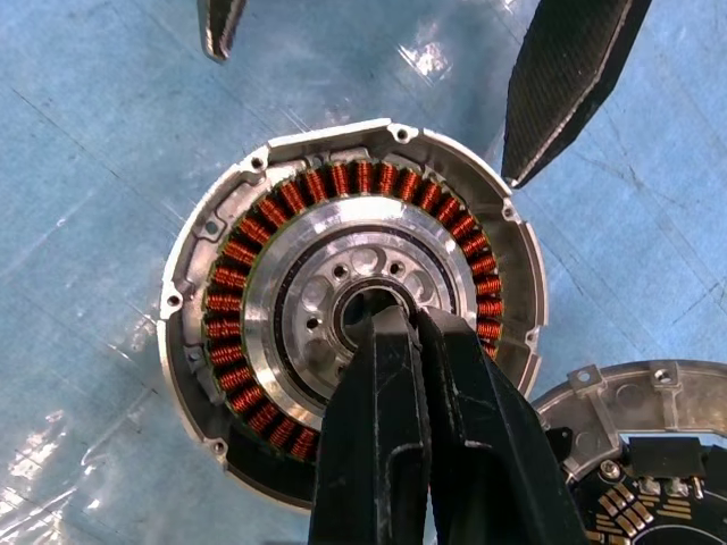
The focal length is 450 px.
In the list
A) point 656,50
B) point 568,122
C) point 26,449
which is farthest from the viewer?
point 656,50

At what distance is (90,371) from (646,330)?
206 mm

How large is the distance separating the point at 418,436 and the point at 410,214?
6.0cm

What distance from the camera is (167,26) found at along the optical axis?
123mm

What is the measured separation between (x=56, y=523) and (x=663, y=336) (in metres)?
0.23

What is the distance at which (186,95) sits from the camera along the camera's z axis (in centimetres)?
12.6

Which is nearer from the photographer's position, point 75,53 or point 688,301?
point 75,53

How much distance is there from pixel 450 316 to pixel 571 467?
1.77 inches

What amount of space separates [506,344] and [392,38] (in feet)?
0.33

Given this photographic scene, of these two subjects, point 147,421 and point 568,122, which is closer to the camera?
point 568,122

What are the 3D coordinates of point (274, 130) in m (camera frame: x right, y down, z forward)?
(-0.024, -0.044, 0.133)

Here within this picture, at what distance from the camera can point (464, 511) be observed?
0.197 feet

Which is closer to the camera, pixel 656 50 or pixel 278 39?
pixel 278 39

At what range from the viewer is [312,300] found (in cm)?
10.1

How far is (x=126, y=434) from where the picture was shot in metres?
0.13

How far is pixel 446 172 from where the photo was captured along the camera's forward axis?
0.11 meters

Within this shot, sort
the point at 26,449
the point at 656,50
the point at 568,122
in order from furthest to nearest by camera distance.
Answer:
1. the point at 656,50
2. the point at 26,449
3. the point at 568,122

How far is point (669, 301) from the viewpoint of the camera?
189 mm

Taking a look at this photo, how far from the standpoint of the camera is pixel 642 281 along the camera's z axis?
0.18m

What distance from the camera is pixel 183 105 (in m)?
0.12

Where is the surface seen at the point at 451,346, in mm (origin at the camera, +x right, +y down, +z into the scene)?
(17, 12, 77)

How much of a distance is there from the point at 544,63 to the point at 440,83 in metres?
0.04

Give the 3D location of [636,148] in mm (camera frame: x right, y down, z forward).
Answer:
(112, -51, 175)
